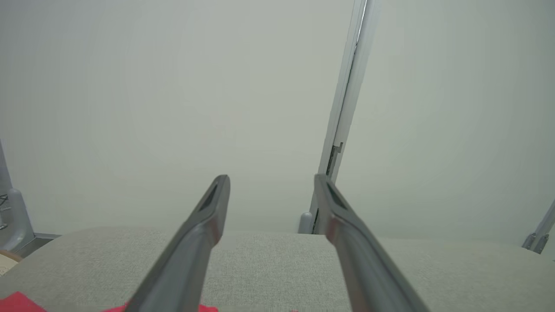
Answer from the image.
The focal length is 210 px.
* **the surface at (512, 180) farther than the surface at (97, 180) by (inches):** 5.3
